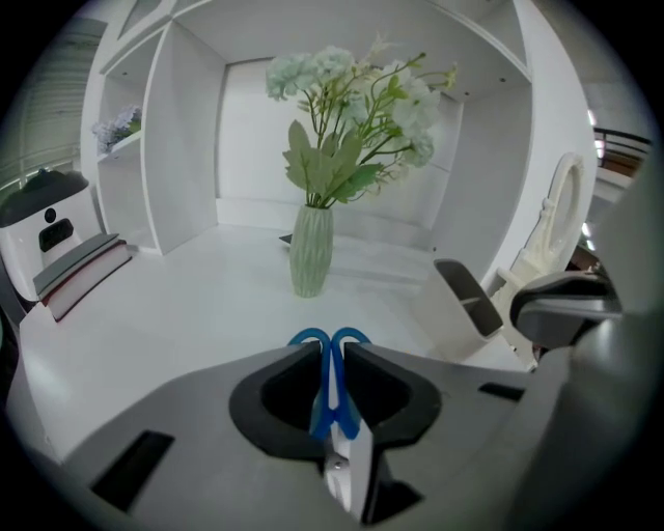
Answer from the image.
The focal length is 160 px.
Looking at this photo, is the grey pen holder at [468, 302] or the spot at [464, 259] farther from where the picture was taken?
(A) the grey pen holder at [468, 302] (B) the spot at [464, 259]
(B)
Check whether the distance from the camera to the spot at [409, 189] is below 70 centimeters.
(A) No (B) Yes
(B)
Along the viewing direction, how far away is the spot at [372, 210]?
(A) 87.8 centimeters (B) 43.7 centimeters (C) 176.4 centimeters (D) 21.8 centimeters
(B)
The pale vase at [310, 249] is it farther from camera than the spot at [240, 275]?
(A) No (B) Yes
(A)
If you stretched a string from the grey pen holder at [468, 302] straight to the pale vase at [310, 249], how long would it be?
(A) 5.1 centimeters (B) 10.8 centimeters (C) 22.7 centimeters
(C)
